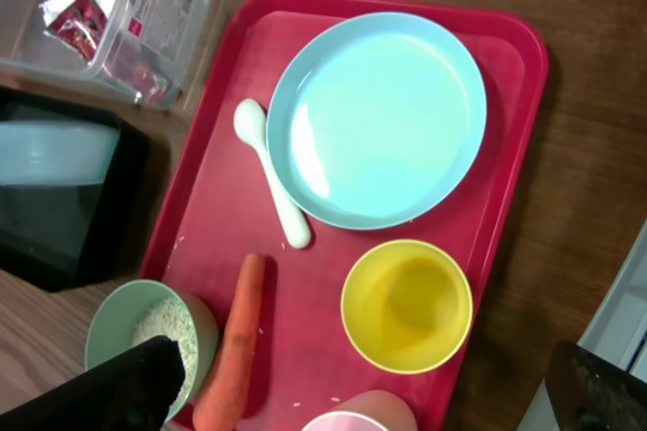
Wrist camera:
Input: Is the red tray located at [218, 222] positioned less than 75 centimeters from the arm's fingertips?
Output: Yes
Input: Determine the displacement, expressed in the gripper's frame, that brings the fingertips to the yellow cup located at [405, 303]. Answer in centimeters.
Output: Right by 3.3 centimeters / down by 11.0 centimeters / forward by 16.5 centimeters
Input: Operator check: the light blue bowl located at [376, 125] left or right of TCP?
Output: Right
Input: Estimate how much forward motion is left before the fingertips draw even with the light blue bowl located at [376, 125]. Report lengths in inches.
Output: 10.3 inches
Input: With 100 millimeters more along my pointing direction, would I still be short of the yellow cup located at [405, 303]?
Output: Yes
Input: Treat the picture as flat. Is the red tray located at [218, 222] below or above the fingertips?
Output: Above
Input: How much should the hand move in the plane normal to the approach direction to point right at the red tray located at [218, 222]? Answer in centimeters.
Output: Left by 13.5 centimeters / down by 8.7 centimeters
